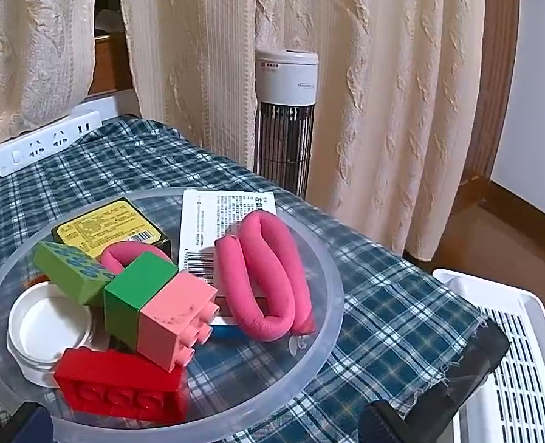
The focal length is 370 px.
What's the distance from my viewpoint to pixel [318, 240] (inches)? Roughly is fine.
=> 10 in
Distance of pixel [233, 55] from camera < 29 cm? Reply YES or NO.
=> NO
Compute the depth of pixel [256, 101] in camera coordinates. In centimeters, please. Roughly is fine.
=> 63 cm
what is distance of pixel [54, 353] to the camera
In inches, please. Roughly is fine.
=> 7 in
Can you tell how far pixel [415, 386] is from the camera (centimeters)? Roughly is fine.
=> 19 cm
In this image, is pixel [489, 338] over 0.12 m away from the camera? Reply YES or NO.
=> YES
